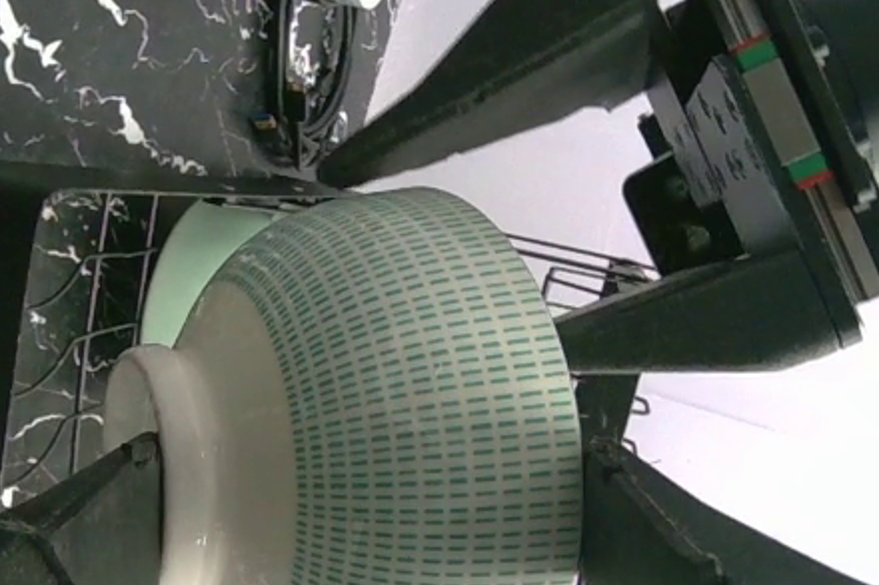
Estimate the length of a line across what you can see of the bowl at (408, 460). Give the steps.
True size ≈ 7.0 cm
Opposite edges: (166, 533), (577, 413)
Size in pixels = sqrt((577 - 166)^2 + (533 - 413)^2) = 428 px
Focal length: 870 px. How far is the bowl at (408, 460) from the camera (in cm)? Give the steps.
Distance from the camera = focal length * true size / size in pixels = 870 * 7.0 / 428 = 14.2 cm
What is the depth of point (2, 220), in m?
0.225
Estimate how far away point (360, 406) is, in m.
0.137
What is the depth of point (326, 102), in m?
0.637
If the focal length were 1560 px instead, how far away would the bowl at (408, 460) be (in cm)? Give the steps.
Distance from the camera = focal length * true size / size in pixels = 1560 * 7.0 / 428 = 25.5 cm
